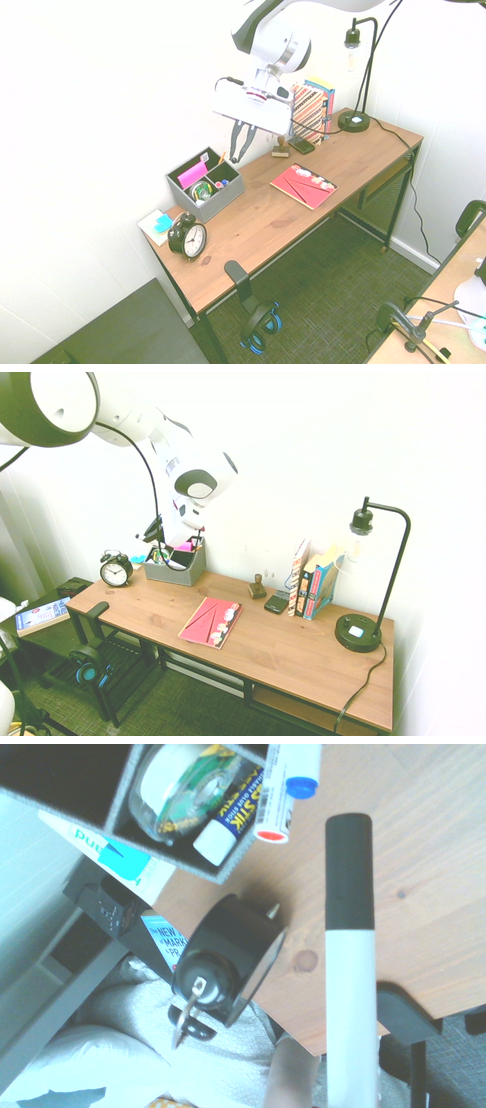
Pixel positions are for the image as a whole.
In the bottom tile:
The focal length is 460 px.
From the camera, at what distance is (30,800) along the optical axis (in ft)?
0.816

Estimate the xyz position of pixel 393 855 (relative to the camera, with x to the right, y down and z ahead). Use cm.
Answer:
(10.1, -4.5, 31.2)

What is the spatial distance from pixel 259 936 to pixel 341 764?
0.126 meters

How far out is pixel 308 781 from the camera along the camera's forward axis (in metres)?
0.199

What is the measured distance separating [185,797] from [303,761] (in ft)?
0.235

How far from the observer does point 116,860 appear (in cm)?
39.6

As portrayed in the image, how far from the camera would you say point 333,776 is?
0.295 meters

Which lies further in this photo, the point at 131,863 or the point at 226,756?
the point at 131,863

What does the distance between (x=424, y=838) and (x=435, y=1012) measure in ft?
0.538

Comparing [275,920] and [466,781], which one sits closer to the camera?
[466,781]

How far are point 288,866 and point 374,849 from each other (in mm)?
65

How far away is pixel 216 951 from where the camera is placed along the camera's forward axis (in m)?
0.317

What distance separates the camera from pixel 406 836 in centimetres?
30.0

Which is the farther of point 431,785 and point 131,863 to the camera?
point 131,863

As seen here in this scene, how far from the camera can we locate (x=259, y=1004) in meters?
0.463

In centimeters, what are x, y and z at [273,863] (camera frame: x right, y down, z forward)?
(2.2, -4.6, 35.1)

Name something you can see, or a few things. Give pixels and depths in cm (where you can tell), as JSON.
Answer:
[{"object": "marker", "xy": [350, 988]}, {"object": "holder", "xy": [45, 802], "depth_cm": 25.3}]

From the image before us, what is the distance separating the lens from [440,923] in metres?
0.331
